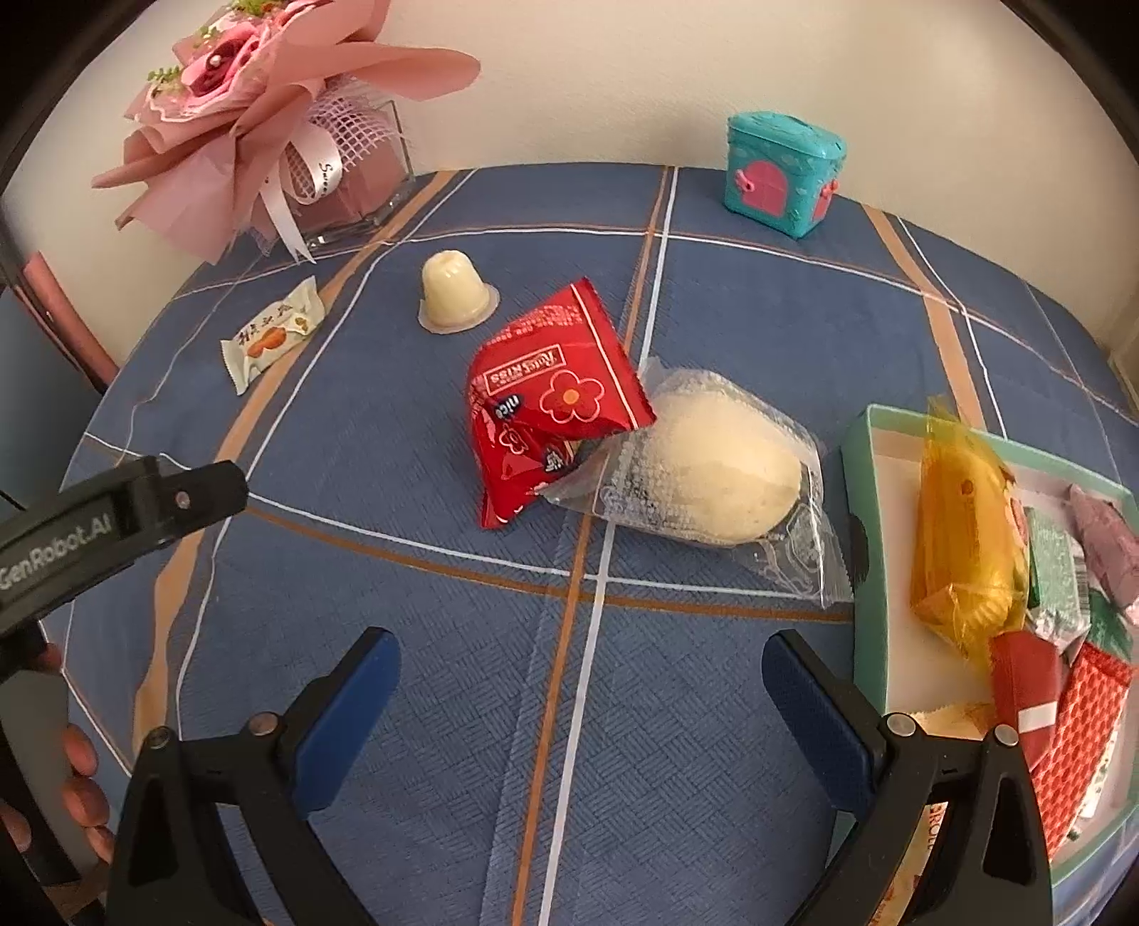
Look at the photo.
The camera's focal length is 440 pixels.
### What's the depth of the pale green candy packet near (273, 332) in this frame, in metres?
0.225 metres.

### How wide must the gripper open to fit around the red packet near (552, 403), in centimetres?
6.5 centimetres.

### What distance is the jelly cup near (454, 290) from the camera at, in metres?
0.209 metres.

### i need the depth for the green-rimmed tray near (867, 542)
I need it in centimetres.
13.6 centimetres.

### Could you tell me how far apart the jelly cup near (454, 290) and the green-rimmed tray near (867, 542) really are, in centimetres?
22.7 centimetres.

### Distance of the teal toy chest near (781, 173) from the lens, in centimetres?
21.4 centimetres.

